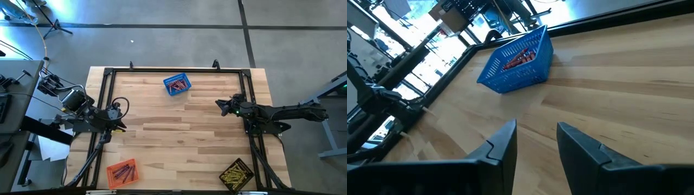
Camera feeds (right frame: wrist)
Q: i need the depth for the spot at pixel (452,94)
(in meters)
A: 0.603 meters
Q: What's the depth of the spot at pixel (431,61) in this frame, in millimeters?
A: 3087 millimeters
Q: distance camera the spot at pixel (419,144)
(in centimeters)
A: 49.5 centimeters
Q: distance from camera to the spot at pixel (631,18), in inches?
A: 11.2 inches
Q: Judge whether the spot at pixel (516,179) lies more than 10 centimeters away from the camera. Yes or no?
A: yes
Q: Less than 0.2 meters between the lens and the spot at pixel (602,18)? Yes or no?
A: no
